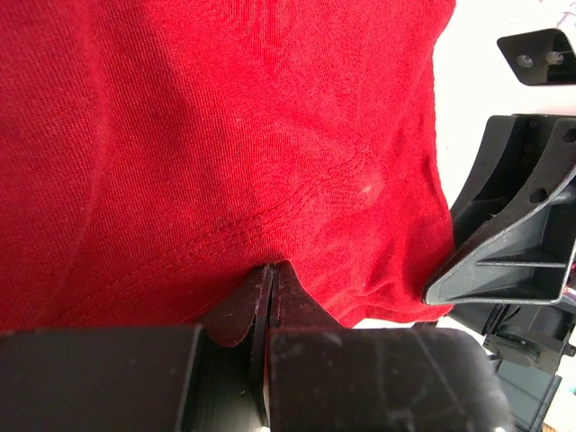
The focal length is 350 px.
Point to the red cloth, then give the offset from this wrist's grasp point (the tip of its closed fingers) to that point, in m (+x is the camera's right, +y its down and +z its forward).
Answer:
(225, 135), offset (-0.014, -0.042, -0.044)

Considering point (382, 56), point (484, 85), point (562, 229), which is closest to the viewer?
point (382, 56)

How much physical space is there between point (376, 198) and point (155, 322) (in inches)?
4.87

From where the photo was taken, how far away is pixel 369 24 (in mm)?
144

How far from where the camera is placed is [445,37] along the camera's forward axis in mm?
183

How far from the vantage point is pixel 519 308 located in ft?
1.38

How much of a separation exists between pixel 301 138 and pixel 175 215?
0.06m

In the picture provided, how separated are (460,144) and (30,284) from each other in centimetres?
28.3

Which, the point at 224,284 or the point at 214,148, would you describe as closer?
the point at 214,148

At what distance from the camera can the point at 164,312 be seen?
11.4 centimetres

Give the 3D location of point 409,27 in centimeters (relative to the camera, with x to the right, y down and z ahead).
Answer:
(5.6, -9.0, 16.2)

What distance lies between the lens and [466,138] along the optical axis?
0.915 feet

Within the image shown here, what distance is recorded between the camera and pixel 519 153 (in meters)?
0.21

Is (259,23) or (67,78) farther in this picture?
(259,23)

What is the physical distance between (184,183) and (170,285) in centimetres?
3.3

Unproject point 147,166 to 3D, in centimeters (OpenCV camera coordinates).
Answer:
(-3.9, -1.5, 9.5)

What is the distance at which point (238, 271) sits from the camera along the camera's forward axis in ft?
0.42

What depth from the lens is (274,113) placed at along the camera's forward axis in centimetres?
12.1
